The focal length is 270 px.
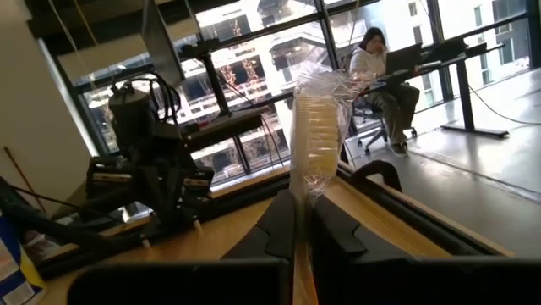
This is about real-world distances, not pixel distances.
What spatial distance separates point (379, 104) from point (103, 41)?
319.0 centimetres

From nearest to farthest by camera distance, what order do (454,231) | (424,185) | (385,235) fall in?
(454,231)
(385,235)
(424,185)

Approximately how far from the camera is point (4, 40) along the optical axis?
2.850 metres

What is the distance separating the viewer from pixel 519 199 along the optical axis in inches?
65.03

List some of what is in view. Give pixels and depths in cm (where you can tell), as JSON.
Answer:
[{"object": "wrapped toothbrush", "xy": [314, 127]}, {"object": "desk", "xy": [448, 63], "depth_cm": 227.7}, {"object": "person seated", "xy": [376, 63], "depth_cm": 287.7}]

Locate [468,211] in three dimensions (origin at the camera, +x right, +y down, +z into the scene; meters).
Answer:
(1.203, 0.371, 1.698)

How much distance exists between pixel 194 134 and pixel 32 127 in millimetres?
3184

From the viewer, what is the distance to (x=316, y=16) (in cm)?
356.2

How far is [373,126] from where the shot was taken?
3.361m

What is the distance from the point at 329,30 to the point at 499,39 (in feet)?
8.610

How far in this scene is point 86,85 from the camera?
10.522 feet

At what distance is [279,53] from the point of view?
3588 millimetres

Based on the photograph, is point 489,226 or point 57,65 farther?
point 57,65

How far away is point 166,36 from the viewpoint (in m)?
0.922

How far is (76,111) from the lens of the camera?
316.9 cm

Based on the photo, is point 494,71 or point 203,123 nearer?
point 203,123

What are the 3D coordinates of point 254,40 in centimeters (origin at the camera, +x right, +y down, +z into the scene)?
(-27.2, -142.6, 350.5)

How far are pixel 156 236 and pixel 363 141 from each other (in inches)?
123.11
